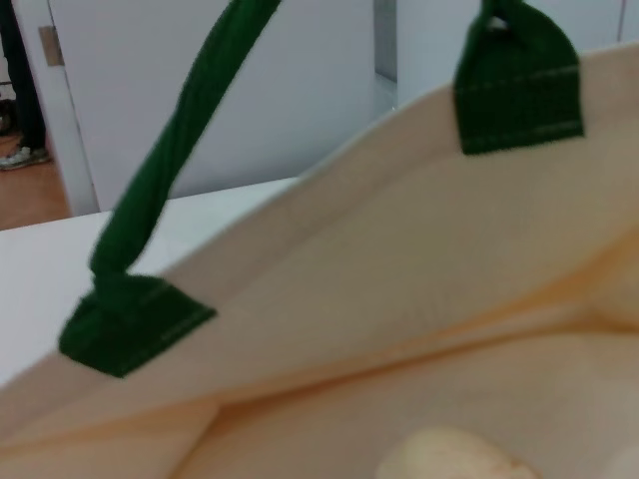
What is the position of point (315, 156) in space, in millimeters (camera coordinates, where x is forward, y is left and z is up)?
(762, 14, 107)

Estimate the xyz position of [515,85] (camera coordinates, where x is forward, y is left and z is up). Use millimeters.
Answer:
(173, -54, 44)

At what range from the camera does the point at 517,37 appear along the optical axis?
0.549ft

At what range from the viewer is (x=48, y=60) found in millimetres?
615

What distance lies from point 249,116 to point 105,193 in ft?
0.610

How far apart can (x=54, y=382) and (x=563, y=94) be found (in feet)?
0.600

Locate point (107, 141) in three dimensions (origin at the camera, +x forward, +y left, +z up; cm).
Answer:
(66.8, 24.0, 11.0)

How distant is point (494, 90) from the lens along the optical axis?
174 millimetres

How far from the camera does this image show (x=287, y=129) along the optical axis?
0.731 meters

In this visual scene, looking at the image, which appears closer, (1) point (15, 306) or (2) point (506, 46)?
(2) point (506, 46)

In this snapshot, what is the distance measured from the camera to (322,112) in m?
0.739

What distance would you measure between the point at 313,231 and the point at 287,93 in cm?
54.1

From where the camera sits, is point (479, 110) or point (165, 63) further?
point (165, 63)

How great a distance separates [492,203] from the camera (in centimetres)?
21.5

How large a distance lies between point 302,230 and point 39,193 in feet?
7.164

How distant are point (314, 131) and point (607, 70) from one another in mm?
582

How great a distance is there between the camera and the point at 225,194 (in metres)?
0.694

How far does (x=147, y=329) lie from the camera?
193mm

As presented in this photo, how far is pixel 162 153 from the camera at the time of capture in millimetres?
189

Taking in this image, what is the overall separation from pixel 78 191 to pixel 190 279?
1.817 ft
